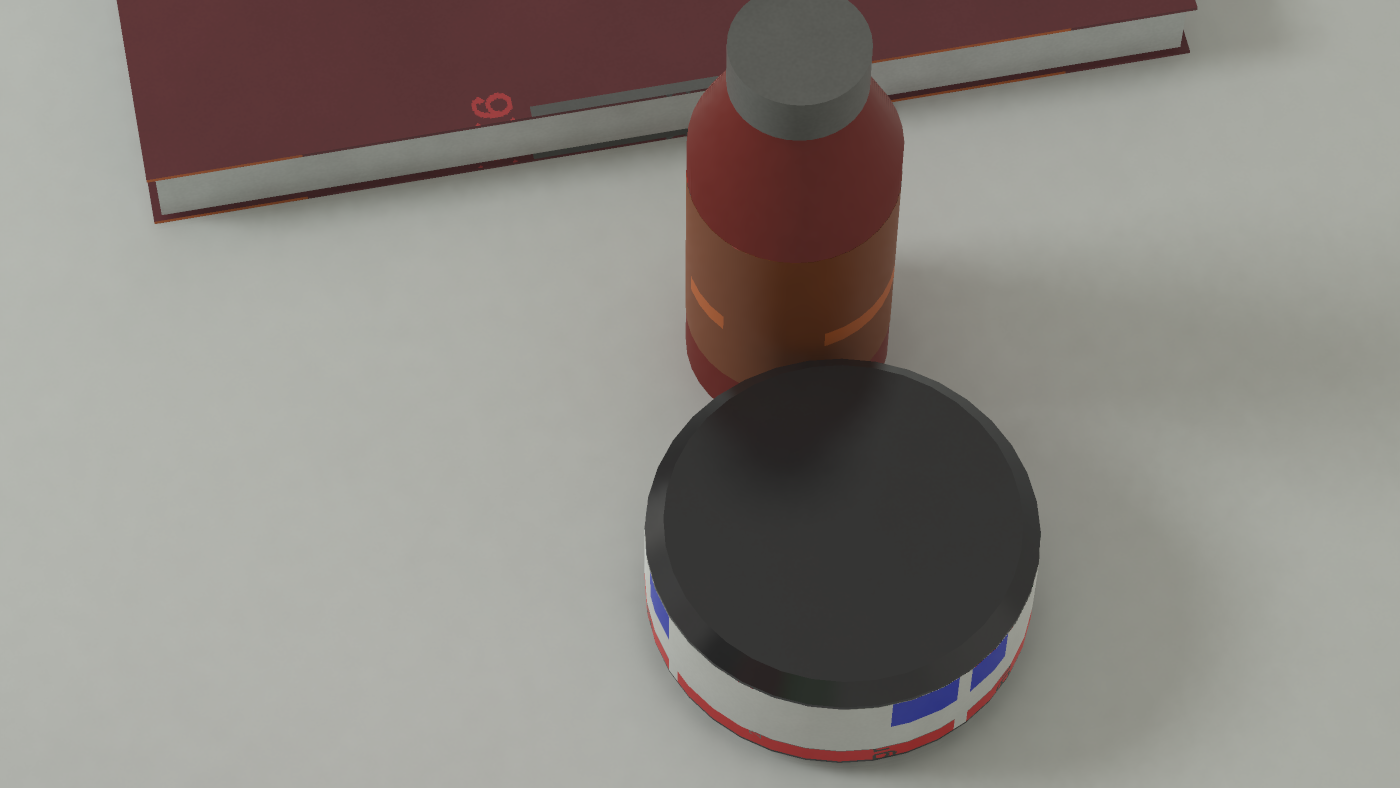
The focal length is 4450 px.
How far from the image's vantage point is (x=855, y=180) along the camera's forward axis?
92.9cm

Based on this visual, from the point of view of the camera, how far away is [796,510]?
3.126ft

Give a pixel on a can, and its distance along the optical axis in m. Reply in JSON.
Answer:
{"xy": [840, 560], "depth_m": 0.947}

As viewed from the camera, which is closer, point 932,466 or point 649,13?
point 932,466

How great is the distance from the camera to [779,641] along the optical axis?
3.074 ft

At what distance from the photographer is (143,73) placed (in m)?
1.028

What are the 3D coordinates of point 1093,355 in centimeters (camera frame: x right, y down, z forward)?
(9.0, -0.9, 101.3)

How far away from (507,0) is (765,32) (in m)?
0.139

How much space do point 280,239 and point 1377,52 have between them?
0.263m

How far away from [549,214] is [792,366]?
0.087m

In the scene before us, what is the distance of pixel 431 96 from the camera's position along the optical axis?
1025 mm

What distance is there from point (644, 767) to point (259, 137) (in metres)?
0.175

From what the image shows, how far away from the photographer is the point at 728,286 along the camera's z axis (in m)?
0.960

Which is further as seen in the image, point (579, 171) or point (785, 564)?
point (579, 171)

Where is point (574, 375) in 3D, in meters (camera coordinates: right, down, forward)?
(-0.028, -0.004, 1.010)

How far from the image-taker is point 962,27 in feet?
3.398

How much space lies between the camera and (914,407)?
38.02 inches

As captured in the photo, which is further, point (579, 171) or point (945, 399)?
point (579, 171)
